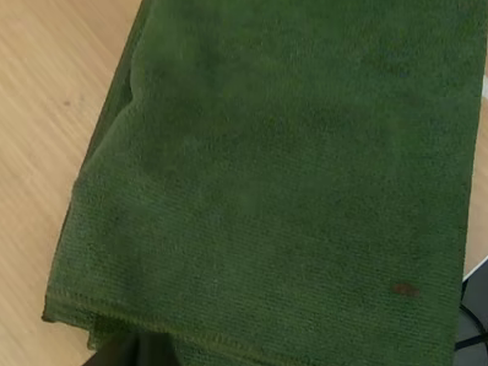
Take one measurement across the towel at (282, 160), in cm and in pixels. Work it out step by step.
Real span ~ 20.8 cm
Edge pixels: (92, 138), (470, 183)
Span in pixels = sqrt((470 - 92)**2 + (183 - 138)**2) = 381 px
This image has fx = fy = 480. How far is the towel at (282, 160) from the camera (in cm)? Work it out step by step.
Depth = focal length * real span / span in pixels = 480 * 20.8 / 381 = 26.2 cm
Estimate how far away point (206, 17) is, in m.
0.29
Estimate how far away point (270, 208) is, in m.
0.26
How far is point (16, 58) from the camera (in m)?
0.29
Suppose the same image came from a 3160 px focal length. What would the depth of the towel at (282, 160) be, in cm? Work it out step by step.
Depth = focal length * real span / span in pixels = 3160 * 20.8 / 381 = 172.5 cm
